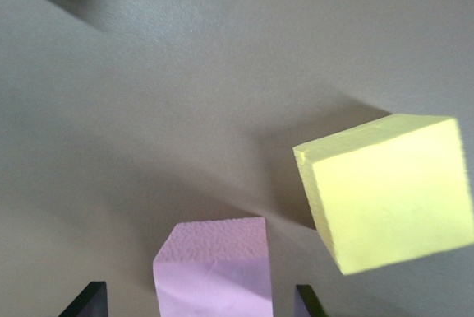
Q: End effector frame, image vertical: up or down toward the yellow block @ (385,180)?
A: Shift up, then it points at the yellow block @ (385,180).
Q: Looking at this frame, how far are the fingertips from the purple block @ (212,263)?
A: Looks like 24 mm.
Q: The yellow block @ (385,180) is how far from the camera?
A: Estimated at 141 mm.
